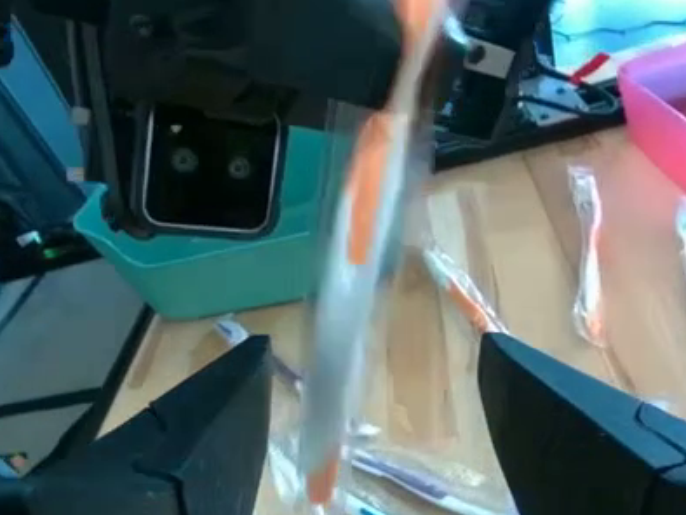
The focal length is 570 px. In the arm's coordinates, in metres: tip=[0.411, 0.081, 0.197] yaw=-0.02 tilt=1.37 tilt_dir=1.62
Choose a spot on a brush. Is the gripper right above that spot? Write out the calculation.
Brush: pixel (364, 254)
Going straight down, the gripper lands at: (389, 362)
Error right in the picture ≈ 0.003 m
Error up in the picture ≈ 0.000 m
Picture right, in the arm's axes = (cos(yaw), sin(yaw)) = (cos(-0.02), sin(-0.02)) = (1.000, -0.020)
Picture up, in the arm's axes = (-sin(yaw), cos(yaw)) = (0.020, 1.000)
Move = error right × picture right + error up × picture up = 0.003 × (1.000, -0.020) + 0.000 × (0.020, 1.000) = (0.003, 0.000) m
New position = tip + move = (0.411, 0.081) + (0.003, 0.000) = (0.414, 0.081) m
Length of the move = √(0.003² + 0.000²) = 0.003 m
Lined up (within 0.02 m)? 0.003 < 0.02, so yes
